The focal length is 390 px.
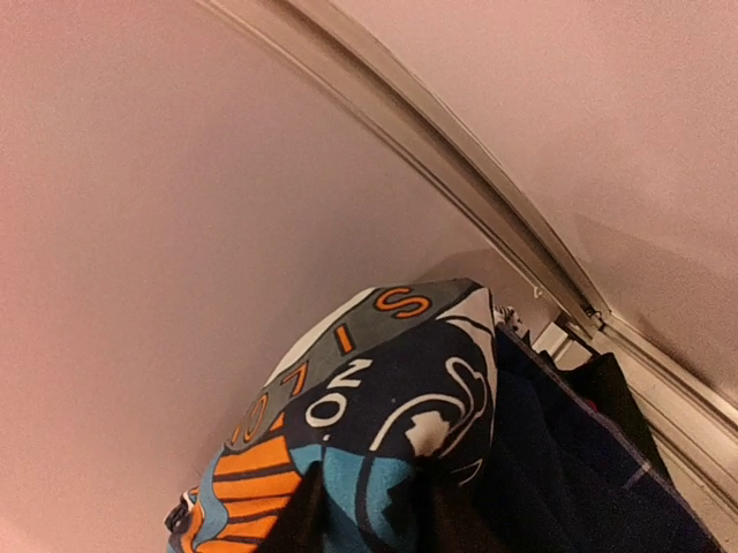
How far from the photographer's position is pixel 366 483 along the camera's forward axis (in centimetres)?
6.9

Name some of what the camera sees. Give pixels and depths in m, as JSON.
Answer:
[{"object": "metal corner post", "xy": [484, 220], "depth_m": 0.222}, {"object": "orange-blue-black-white patterned garment", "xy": [347, 403], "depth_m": 0.085}]

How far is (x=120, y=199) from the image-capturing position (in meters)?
0.16

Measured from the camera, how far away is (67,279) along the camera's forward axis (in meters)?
0.16

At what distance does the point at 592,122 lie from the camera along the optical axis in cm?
9.8

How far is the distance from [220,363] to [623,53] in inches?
9.09

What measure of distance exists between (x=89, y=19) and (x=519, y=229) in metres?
0.26

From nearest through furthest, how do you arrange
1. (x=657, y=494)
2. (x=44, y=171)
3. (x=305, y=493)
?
(x=305, y=493)
(x=657, y=494)
(x=44, y=171)

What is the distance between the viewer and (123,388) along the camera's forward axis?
199 mm

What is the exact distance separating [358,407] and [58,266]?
0.588 feet

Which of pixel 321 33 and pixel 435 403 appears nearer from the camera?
pixel 435 403

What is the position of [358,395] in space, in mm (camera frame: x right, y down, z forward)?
(-3, 27, 85)

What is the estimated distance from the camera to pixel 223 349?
0.696 ft

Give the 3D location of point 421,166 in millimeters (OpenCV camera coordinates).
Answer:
(26, -56, 198)

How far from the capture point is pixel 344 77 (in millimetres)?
164

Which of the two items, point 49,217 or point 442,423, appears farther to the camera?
point 49,217

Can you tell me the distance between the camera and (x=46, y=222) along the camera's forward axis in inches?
5.84

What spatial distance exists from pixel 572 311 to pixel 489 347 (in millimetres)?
229
